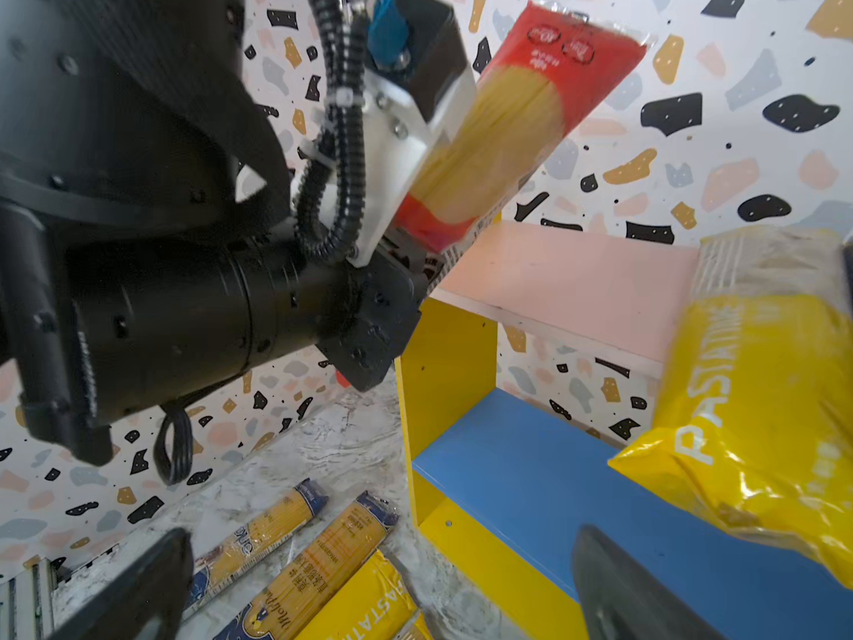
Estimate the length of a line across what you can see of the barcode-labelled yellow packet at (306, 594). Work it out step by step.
Actual size ≈ 7.2 cm
Endpoints: (283, 570), (320, 608)
Size in the image = sqrt((320 - 283)^2 + (608 - 570)^2) = 53 px
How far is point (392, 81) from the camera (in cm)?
14.2
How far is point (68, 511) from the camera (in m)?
0.644
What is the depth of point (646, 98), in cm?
43.2
